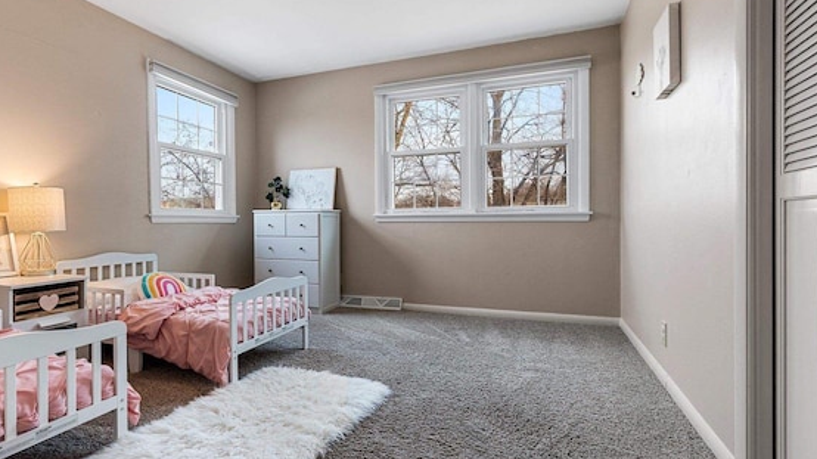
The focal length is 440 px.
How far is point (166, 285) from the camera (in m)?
2.99
